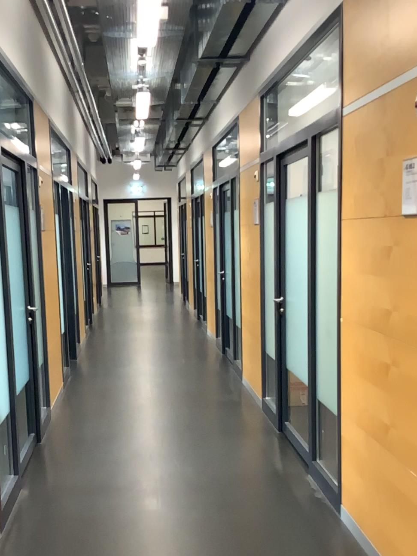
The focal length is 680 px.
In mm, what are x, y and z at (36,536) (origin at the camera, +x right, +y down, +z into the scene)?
(-879, 1318, 3393)

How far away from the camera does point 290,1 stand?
4.38 meters

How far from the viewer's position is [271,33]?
4862 millimetres

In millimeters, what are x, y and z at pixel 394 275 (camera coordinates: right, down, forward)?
(769, -11, 2898)

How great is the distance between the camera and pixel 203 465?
4.43m

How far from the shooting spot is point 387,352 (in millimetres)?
2957

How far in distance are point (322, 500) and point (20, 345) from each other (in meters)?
2.04

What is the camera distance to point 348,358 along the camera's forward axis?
336 centimetres

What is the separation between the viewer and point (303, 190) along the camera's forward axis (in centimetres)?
473

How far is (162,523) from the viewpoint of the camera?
11.7 feet

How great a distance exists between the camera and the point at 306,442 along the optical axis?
15.3 feet

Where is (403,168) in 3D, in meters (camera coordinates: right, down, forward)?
(0.75, -0.42, 2.73)

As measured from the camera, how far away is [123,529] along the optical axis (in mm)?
3478

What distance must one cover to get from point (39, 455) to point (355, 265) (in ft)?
8.89
